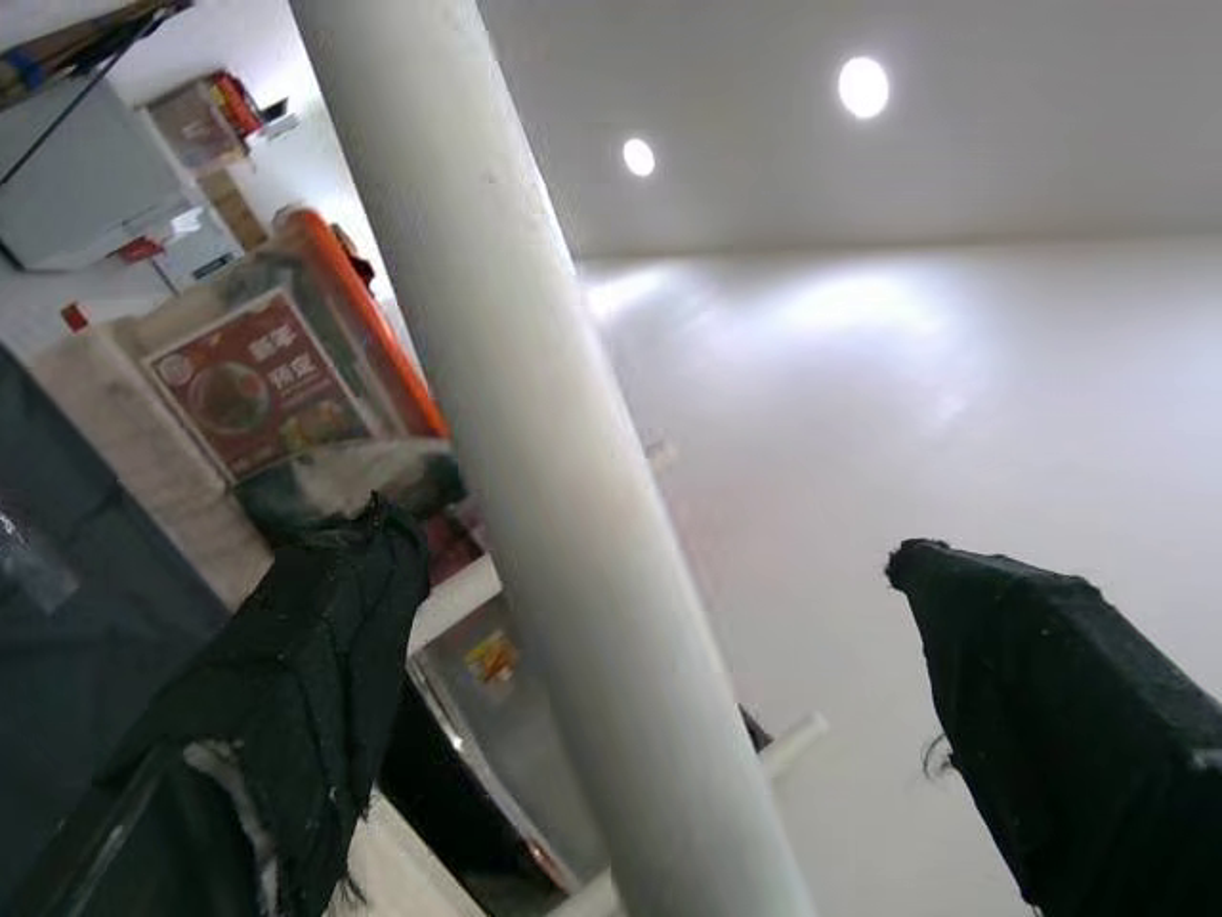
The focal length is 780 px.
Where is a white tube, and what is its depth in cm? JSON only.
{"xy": [604, 600], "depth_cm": 8.4}
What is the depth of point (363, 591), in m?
0.082
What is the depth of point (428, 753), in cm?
79.6
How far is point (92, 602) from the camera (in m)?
0.482
